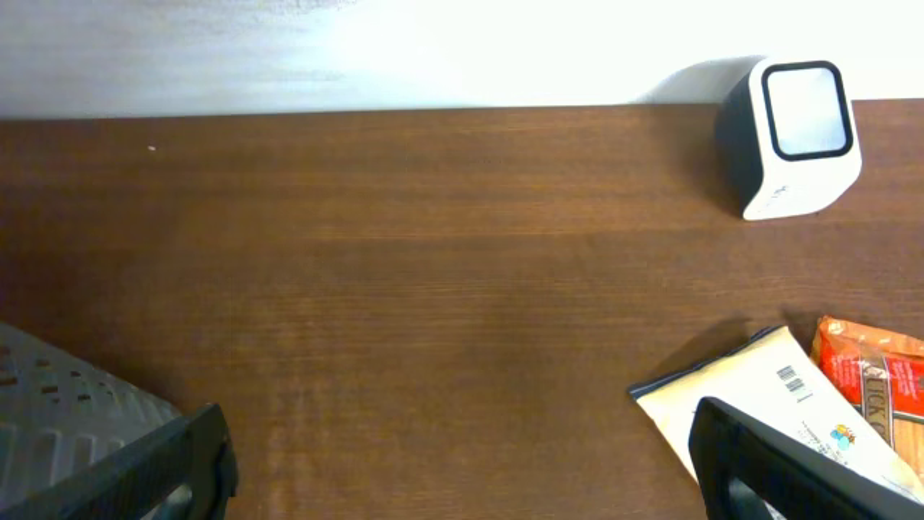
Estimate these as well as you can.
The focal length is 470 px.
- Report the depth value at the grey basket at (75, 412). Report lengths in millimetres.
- 217 mm
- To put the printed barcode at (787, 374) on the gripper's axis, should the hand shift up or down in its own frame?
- down
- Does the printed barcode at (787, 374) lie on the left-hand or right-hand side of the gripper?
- right
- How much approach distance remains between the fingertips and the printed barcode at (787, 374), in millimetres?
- 204 mm
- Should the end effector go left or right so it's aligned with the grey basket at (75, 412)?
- left
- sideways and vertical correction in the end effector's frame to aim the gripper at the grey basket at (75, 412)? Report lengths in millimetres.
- left 182 mm, then down 87 mm
